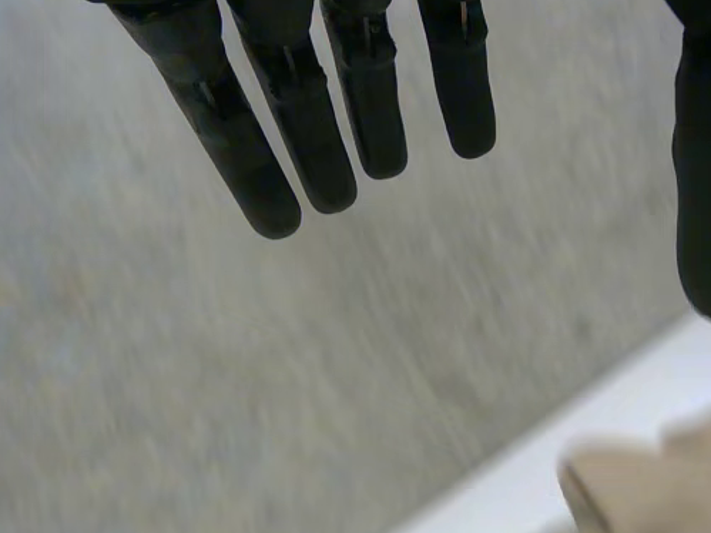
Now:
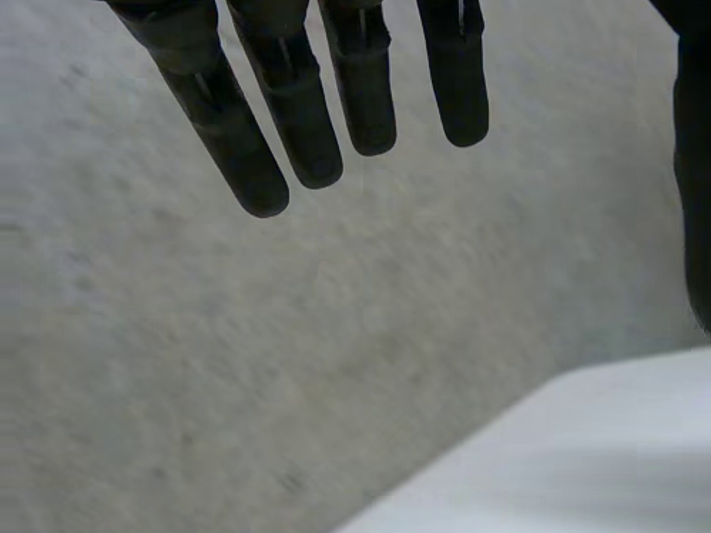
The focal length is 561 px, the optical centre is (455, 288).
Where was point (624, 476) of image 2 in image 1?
out of view
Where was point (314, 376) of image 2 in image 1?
[588, 235]
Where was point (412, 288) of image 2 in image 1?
[668, 143]
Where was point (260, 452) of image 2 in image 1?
[551, 303]
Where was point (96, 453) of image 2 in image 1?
[432, 307]
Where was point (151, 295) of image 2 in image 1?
[449, 175]
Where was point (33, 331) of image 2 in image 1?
[373, 213]
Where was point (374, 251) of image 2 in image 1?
[628, 110]
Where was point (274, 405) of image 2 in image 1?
[558, 262]
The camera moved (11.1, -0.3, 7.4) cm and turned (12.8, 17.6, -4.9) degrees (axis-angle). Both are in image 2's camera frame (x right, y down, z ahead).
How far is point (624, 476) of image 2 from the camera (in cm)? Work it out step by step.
Match in image 1: out of view, so can't triangulate
Depth ≈ 50.8 cm
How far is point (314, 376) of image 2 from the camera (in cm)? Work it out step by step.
Match in image 1: (588, 235)
Lens distortion: small
With the camera's turn undone = (588, 235) rotated by (-12.8, -17.6, 4.9) degrees = (411, 366)
Parallax in x = 411 - 314 = 97 px
Pixels from centre = 411 - 455 = -44 px
Depth = (focal length * move right - pixels from centre * move ahead) / parallax = (561 * 11.1 - (-44) * 7.4) / 97 = (6227.1 - (-325.6)) / 97 = 6552.7 / 97 = 67.6 cm
